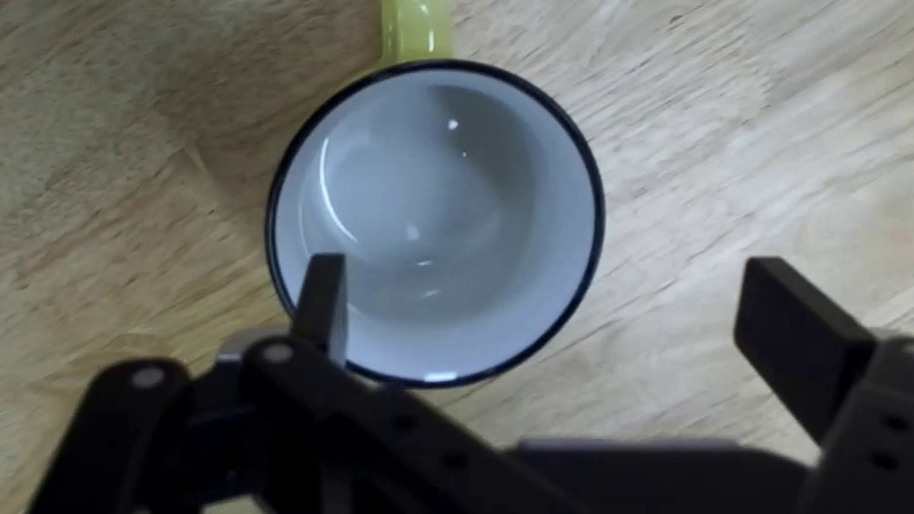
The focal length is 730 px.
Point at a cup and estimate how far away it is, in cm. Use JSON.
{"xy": [435, 200], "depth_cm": 28.0}
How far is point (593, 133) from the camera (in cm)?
29.2
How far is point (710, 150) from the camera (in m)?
0.298
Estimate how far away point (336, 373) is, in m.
0.111
